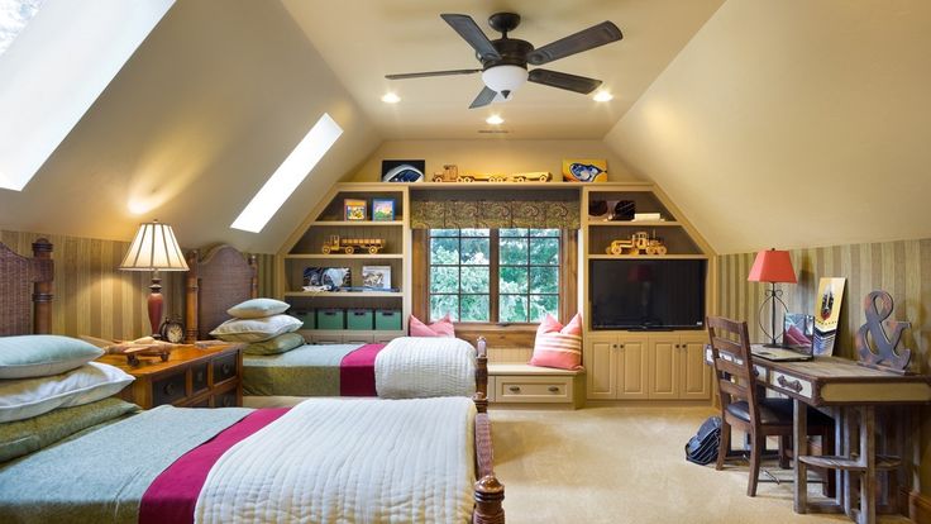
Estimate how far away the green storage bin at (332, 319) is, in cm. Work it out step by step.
Edges: (316, 319), (345, 319)
Physical size: about 28.7 cm
Size in pixels = 345 - 316 = 29 px
Focal length: about 510 px
Depth = focal length * physical size / size in pixels = 510 * 28.7 / 29 = 504.7 cm
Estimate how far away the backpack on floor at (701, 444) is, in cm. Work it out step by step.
Edges: (707, 418), (707, 465)
Physical size: about 32.5 cm
Size in pixels = 465 - 418 = 47 px
Depth = focal length * physical size / size in pixels = 510 * 32.5 / 47 = 352.7 cm
